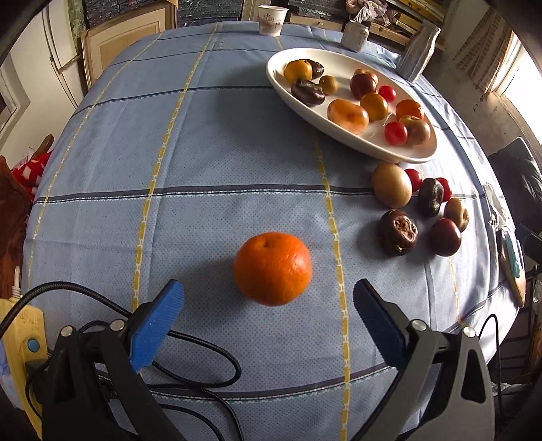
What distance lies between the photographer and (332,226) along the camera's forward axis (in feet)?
0.550

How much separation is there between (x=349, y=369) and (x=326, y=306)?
0.187 ft

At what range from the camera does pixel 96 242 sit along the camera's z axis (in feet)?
0.443

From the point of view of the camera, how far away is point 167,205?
0.518 feet

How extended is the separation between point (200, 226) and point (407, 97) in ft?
1.224

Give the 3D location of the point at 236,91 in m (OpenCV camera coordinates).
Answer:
(-0.041, -0.171, 0.228)

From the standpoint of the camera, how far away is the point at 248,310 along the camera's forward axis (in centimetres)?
13.5

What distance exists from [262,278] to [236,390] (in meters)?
0.091

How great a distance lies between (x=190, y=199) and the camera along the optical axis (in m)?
0.163

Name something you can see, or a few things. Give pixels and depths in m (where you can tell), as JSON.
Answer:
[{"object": "cable", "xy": [207, 343]}, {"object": "orange", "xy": [272, 268], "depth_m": 0.106}, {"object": "white oval plate", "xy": [345, 131], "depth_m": 0.161}]

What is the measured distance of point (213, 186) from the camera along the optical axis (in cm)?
17.0

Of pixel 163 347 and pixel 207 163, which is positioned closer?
pixel 163 347

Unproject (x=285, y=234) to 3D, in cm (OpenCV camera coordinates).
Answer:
(1.0, 0.6, 12.0)

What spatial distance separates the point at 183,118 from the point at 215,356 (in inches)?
9.10

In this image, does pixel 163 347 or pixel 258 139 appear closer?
pixel 163 347

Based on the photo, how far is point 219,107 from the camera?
211mm

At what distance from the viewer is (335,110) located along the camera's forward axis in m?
0.174

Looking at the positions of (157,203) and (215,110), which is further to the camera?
(215,110)
